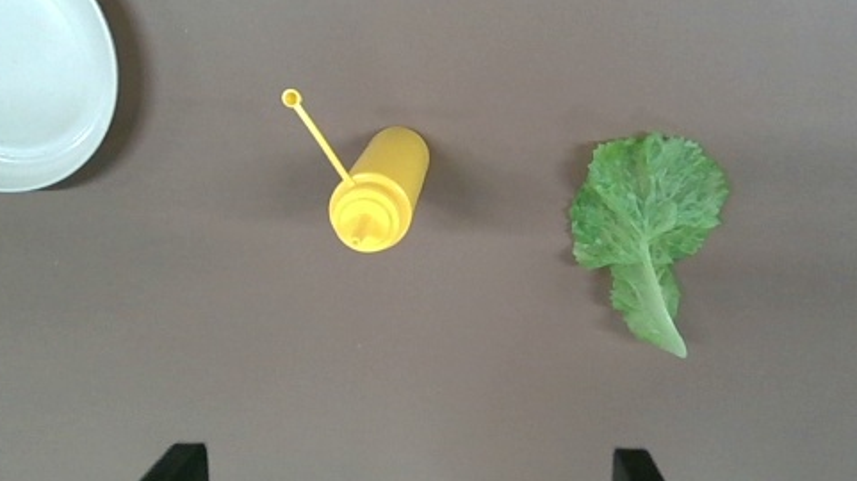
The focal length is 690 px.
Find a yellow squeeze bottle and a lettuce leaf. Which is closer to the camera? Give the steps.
Yellow squeeze bottle: pixel (376, 193), depth ≈ 38.6 cm
Lettuce leaf: pixel (645, 209), depth ≈ 51.3 cm
Compare the depths: 38.6 < 51.3
Closer: yellow squeeze bottle
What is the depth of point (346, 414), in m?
0.601
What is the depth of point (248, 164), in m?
0.534
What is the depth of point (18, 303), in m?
0.578
